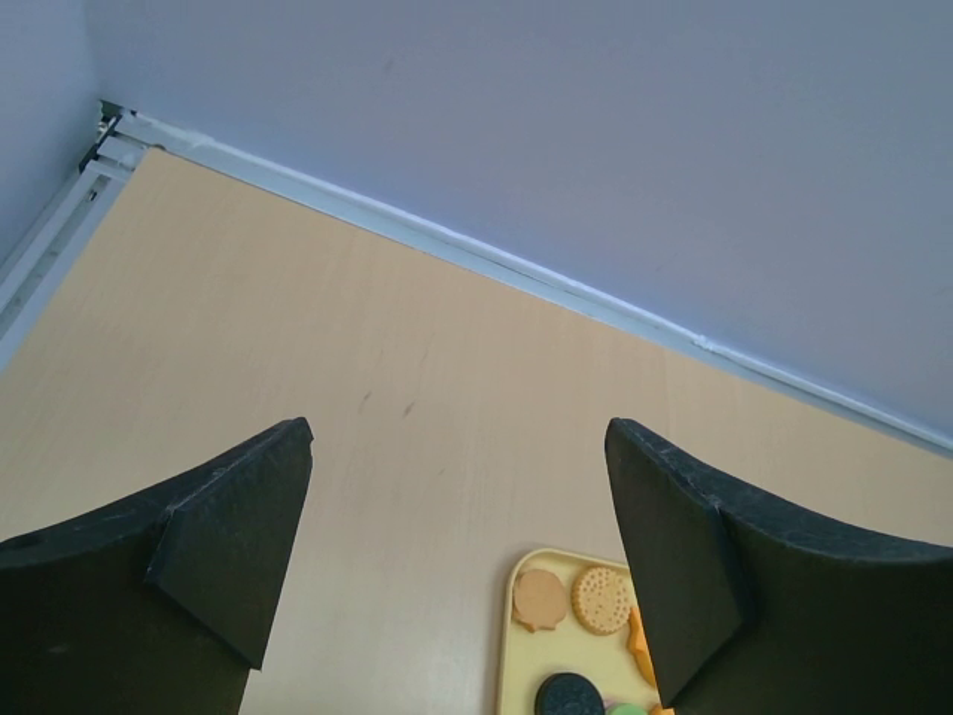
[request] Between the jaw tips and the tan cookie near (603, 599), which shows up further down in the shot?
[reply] the tan cookie near (603, 599)
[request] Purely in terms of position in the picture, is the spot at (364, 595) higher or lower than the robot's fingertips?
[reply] lower
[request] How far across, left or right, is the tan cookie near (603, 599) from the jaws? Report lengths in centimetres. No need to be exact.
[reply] right by 10 centimetres
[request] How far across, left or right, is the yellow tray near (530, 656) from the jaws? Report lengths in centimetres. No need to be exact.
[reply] right by 4 centimetres
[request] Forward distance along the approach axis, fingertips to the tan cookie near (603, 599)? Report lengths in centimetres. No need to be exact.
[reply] roughly 6 centimetres
